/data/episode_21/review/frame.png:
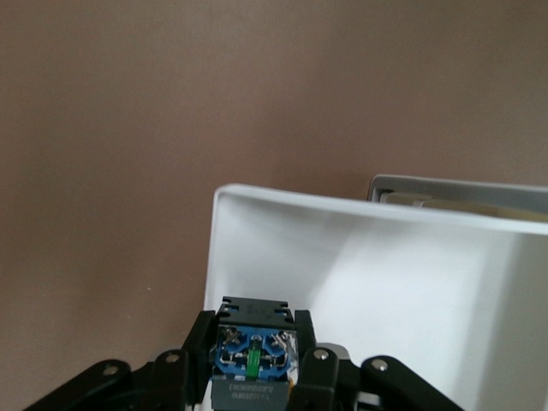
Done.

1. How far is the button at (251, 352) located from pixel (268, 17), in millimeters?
290 mm.
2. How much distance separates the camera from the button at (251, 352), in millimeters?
139 mm.
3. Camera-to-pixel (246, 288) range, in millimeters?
186 mm.
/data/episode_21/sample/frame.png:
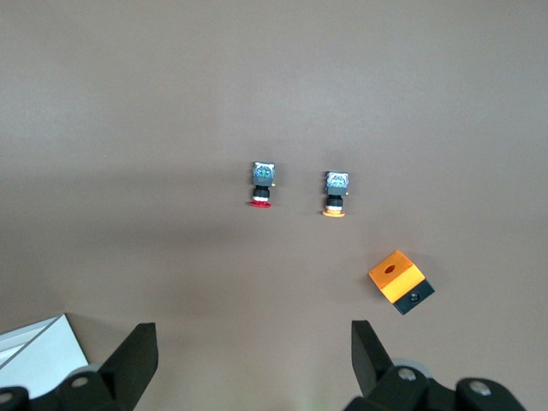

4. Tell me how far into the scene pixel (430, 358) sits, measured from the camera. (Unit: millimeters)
670 mm.
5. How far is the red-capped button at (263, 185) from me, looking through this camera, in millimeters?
561 mm.
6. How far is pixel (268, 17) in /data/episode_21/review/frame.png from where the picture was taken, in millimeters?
305 mm.
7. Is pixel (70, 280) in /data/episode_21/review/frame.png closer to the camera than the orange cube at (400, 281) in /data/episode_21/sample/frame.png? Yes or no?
Yes.
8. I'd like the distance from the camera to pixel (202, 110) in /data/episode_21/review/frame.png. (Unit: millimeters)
309 mm.
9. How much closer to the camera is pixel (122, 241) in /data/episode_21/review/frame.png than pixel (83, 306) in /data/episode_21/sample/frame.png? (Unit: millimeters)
315 mm.
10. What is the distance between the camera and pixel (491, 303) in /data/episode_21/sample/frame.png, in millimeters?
645 mm.
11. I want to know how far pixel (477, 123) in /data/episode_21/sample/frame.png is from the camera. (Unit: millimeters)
570 mm.
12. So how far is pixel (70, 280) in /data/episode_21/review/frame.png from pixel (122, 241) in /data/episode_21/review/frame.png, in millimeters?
62 mm.
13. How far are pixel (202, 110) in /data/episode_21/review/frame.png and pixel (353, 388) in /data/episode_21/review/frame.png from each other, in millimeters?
269 mm.
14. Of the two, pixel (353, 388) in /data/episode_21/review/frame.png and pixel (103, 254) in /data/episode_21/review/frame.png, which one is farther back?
Pixel (103, 254) in /data/episode_21/review/frame.png.
